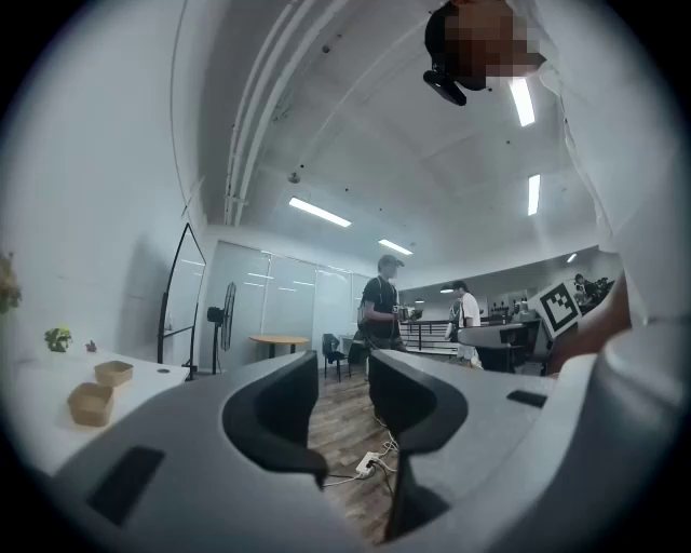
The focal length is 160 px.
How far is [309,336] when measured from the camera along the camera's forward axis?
3.372 metres

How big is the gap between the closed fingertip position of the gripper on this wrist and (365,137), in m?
3.090

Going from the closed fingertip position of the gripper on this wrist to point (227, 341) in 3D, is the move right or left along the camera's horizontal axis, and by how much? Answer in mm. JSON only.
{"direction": "left", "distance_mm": 1308}

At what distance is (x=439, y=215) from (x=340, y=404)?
4.938 meters

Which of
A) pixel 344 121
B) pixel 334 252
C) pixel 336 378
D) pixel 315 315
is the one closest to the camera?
pixel 344 121

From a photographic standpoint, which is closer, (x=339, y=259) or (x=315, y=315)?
(x=315, y=315)

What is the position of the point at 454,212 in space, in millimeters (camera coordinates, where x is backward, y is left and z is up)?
(-3922, -3107, 1631)

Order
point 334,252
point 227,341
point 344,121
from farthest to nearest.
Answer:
point 334,252 → point 344,121 → point 227,341

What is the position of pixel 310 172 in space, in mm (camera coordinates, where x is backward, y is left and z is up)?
(-2872, 680, 1931)

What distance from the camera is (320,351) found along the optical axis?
343.1 centimetres

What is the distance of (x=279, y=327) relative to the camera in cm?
302.2

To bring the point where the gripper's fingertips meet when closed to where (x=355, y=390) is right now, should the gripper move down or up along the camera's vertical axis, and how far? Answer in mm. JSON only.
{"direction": "down", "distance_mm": 1854}

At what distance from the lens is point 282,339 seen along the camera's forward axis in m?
2.350

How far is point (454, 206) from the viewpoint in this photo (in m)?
3.718

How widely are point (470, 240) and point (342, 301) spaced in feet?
14.488

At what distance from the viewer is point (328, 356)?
2.774 metres

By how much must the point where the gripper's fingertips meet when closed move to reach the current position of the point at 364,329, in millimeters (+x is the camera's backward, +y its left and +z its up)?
(-1468, -193, -567)

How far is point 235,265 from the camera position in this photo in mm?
2763

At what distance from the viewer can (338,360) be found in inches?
105.28

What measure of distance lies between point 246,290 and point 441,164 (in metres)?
4.554

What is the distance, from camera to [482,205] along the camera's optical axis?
3.476m

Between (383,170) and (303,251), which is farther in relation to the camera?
(303,251)

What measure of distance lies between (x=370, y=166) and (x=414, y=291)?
4.615 metres

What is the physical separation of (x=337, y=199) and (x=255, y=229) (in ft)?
6.493

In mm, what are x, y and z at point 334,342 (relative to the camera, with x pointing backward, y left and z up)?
(-3140, 219, -1519)

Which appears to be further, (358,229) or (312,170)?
(358,229)

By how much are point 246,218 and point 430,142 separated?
3.848 m
